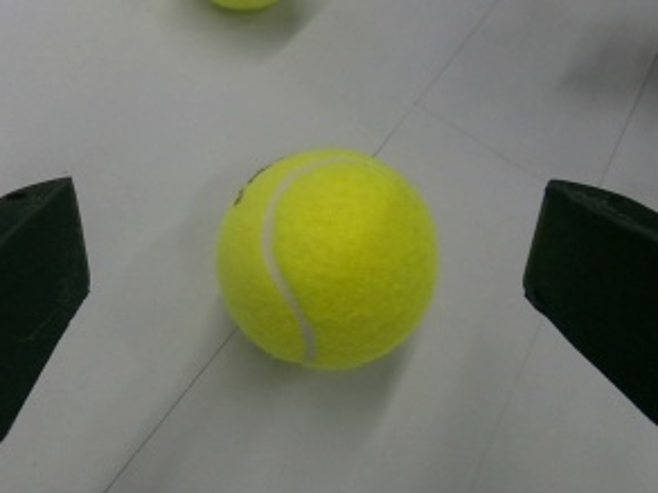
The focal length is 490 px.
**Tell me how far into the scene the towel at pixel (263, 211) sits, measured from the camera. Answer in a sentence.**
No towel in view, so I can't say.

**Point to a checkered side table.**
I'd need a view that shows the checkered side table, and this one doesn't.

